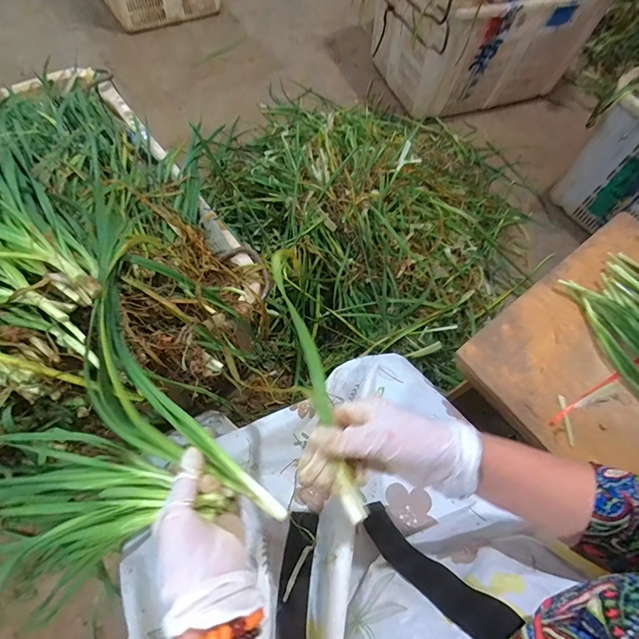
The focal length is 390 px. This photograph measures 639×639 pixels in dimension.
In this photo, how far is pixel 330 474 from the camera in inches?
11.93

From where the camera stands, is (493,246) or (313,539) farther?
(493,246)

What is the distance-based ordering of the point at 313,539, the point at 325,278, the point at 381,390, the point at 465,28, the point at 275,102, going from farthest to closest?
the point at 275,102 > the point at 465,28 > the point at 325,278 > the point at 381,390 > the point at 313,539

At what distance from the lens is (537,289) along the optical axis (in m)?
0.541

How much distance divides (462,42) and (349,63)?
0.487 m

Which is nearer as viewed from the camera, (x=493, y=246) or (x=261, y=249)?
(x=261, y=249)

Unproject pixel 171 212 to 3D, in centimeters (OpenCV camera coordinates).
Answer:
(-23.4, -16.9, 61.7)

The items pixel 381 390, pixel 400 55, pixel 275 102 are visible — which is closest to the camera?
pixel 381 390

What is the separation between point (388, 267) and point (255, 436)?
50.9 cm

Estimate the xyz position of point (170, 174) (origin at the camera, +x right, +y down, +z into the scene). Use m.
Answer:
(-0.262, -0.254, 0.685)

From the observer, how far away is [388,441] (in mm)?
298

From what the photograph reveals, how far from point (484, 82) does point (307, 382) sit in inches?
41.45

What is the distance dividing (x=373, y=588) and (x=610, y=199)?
112.2 centimetres

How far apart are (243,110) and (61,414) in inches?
46.21

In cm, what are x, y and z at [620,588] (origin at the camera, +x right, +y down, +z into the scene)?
(15.5, 13.9, 20.1)

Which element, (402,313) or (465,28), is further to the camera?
(465,28)

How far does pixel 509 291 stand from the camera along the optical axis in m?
1.040

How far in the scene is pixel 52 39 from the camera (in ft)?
4.711

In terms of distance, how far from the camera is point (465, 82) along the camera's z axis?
3.852 ft

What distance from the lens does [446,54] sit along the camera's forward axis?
106.1 centimetres

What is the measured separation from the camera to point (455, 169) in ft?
3.811

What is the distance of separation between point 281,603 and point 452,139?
1.265 metres

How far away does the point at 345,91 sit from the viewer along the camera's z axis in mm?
1389
